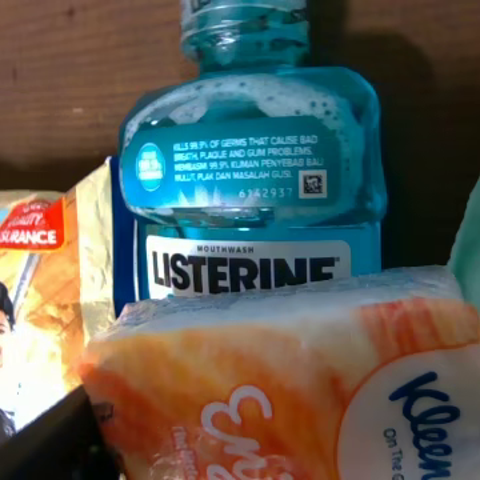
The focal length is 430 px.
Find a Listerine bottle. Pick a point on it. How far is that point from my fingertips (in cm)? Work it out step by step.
Where the fingertips would meet: at (280, 396), depth ≈ 9.5 cm
Listerine bottle: at (254, 191), depth ≈ 9.4 cm
Ahead = object depth - fingertip depth = 9.4 - 9.5 = -0.1 cm
Right of the fingertips ≈ -0.6 cm
Down from the fingertips ≈ -4.5 cm
Straight-line distance = √(ahead² + right² + down²) = √((-0.1)² + (-0.6)² + (-4.5)²) = 4.5 cm
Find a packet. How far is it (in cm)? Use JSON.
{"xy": [316, 380], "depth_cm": 6.4}
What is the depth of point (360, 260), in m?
0.10
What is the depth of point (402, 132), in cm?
11.8
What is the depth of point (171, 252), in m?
0.11
